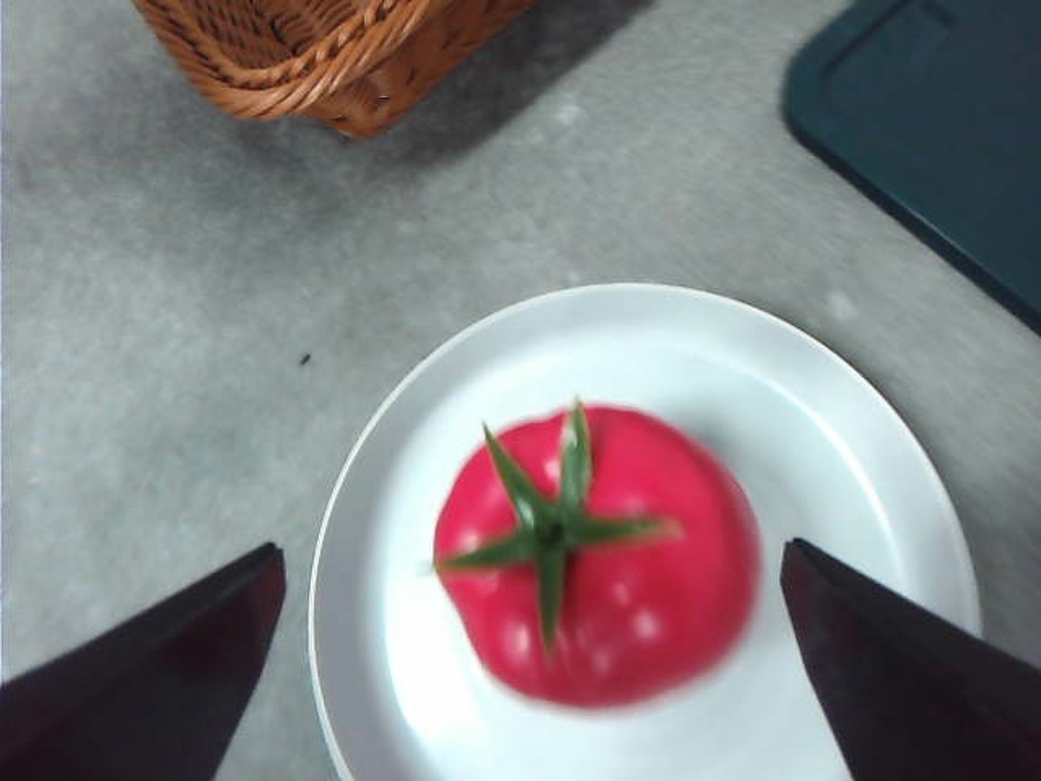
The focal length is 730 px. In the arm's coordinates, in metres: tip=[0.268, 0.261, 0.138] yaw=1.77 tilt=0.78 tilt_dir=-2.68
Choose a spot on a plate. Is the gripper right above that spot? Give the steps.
Plate: at (830, 464)
Where the gripper would land: (586, 594)
Gap right in the image: about 0.064 m
Gap up in the image: about 0.042 m
Image right, in the arm's axes = (cos(yaw), sin(yaw)) = (cos(1.77), sin(1.77)) = (-0.198, 0.980)
Image up, in the arm's axes = (-sin(yaw), cos(yaw)) = (-0.980, -0.198)
Move = gap right * image right + gap up * image up = 0.064 * (-0.198, 0.980) + 0.042 * (-0.980, -0.198) = (-0.054, 0.054) m
New position = tip + move = (0.268, 0.261) + (-0.054, 0.054) = (0.214, 0.315) m
Length of the move = sqrt((-0.054)^2 + 0.054^2) = 0.076 m
Lined up (within 0.02 m)? 0.076 >= 0.02, so no
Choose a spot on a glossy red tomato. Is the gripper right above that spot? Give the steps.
Glossy red tomato: at (656, 602)
Where the gripper would land: (586, 594)
Gap right in the image: about 0.015 m
Gap up in the image: about -0.002 m
Image right, in the arm's axes = (cos(yaw), sin(yaw)) = (cos(1.77), sin(1.77)) = (-0.198, 0.980)
Image up, in the arm's axes = (-sin(yaw), cos(yaw)) = (-0.980, -0.198)
Move = gap right * image right + gap up * image up = 0.015 * (-0.198, 0.980) + (-0.002) * (-0.980, -0.198) = (-0.001, 0.015) m
New position = tip + move = (0.268, 0.261) + (-0.001, 0.015) = (0.267, 0.276) m
Length of the move = sqrt((-0.001)^2 + 0.015^2) = 0.015 m
Lined up (within 0.02 m)? 0.015 < 0.02, so yes
